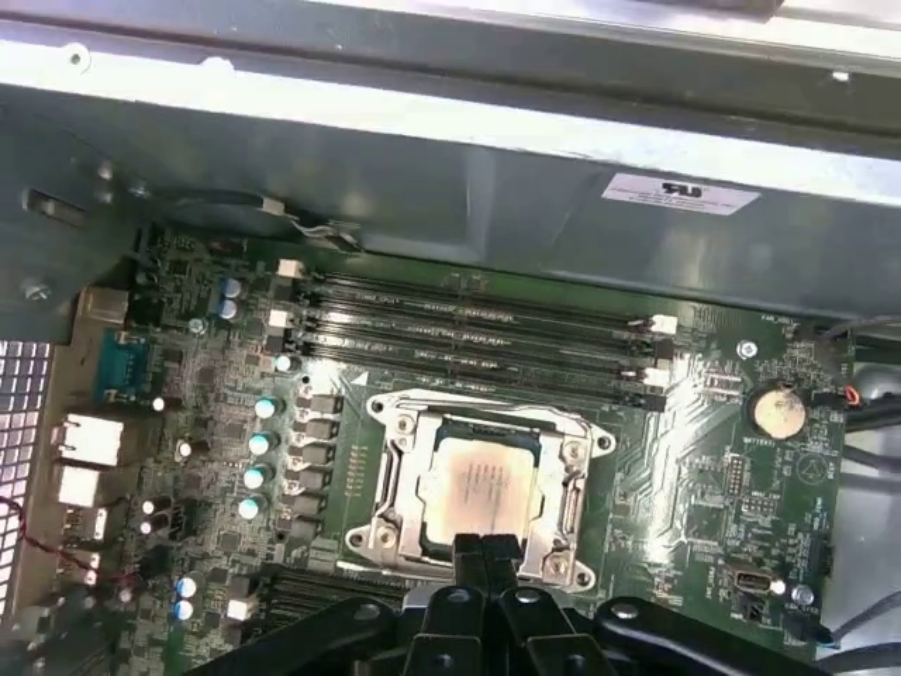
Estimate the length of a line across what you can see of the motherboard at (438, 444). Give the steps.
Actual size ≈ 29.1 cm
Opposite edges: (147, 452), (842, 434)
Size in the image = √((842 - 147)² + (452 - 434)²) = 695 px
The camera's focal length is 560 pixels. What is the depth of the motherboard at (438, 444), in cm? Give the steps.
Distance from the camera = focal length × actual size / size in the image = 560 × 29.1 / 695 = 23.4 cm
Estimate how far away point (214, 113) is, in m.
0.089
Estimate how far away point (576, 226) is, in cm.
15.7
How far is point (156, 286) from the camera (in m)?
0.241
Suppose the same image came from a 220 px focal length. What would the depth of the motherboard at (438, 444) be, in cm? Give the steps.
Distance from the camera = focal length × actual size / size in the image = 220 × 29.1 / 695 = 9.2 cm
